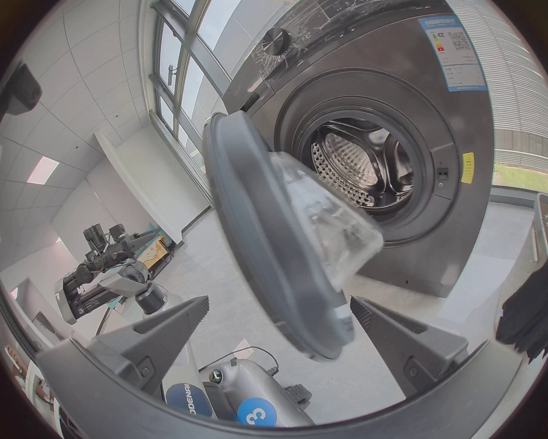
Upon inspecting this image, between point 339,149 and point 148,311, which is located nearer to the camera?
point 148,311

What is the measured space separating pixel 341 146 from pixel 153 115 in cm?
411.0

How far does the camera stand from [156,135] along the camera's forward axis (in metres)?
2.715

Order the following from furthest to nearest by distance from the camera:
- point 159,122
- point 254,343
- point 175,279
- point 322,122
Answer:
point 159,122 → point 175,279 → point 254,343 → point 322,122

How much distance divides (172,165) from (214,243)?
2.550 m

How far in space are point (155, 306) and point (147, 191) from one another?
3.492 m

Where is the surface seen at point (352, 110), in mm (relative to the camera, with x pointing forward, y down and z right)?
(216, -194, 139)

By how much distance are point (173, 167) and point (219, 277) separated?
3159 millimetres

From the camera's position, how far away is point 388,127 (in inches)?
7.63

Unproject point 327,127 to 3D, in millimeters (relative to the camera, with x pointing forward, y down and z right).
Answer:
(545, -378, 219)

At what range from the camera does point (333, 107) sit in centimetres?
23.4

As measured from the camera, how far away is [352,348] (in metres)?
0.378

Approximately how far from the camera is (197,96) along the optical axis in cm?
148.9

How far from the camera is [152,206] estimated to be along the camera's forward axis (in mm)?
2461

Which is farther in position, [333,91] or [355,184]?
[355,184]

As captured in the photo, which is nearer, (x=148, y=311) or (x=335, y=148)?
(x=148, y=311)

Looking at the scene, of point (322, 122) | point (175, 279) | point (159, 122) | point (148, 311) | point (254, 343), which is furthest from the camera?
point (159, 122)

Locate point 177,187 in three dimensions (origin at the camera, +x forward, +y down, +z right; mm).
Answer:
(3140, -759, -2248)

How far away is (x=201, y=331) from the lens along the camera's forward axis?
77.6cm

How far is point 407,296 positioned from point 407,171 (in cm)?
45.2

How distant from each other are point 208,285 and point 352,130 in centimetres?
140.6

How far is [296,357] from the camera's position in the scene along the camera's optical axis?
1.467 feet

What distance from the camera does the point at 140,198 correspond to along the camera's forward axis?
86.58 inches
